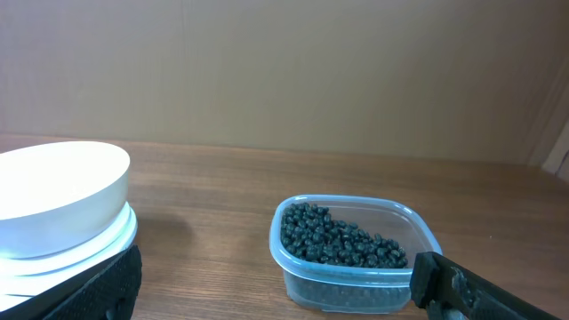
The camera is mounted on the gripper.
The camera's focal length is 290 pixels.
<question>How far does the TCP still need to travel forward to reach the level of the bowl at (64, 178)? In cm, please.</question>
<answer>The forward distance from the fingertips along the gripper's pointing direction to the bowl at (64, 178) is 25.5 centimeters.</answer>
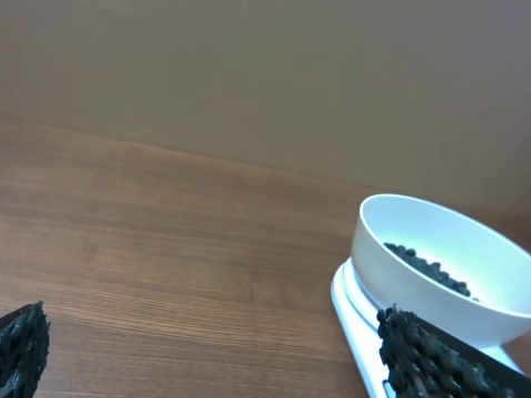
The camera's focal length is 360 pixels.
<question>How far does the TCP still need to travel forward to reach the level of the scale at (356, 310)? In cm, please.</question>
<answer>The forward distance from the fingertips along the gripper's pointing direction to the scale at (356, 310) is 18.0 centimeters.</answer>
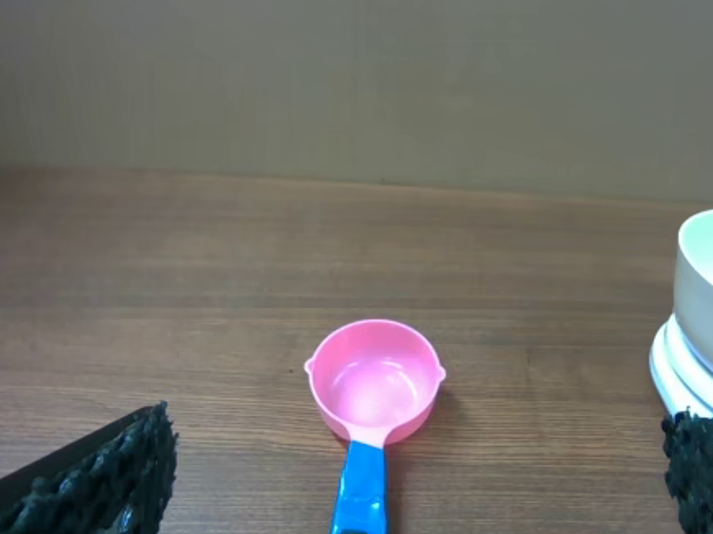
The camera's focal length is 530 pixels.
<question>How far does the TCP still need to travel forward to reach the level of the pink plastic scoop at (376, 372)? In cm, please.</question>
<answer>The forward distance from the fingertips along the gripper's pointing direction to the pink plastic scoop at (376, 372) is 19.5 centimeters.</answer>
